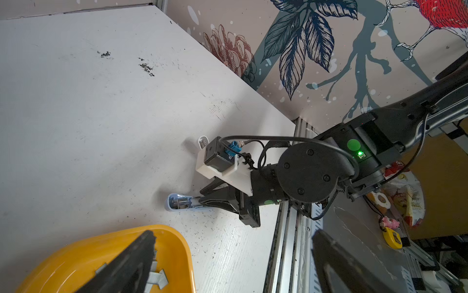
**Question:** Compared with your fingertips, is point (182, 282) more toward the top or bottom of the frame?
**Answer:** bottom

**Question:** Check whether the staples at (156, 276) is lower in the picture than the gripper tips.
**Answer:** yes

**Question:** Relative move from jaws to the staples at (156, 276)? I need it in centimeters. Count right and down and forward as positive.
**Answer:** -10.9, +18.1, +7.2

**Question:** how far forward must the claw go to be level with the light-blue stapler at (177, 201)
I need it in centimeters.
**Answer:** 16.4

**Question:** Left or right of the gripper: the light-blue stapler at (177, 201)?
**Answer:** left

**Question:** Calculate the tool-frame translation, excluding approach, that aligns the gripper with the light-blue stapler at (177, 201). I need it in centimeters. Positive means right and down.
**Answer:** -9.8, +13.7

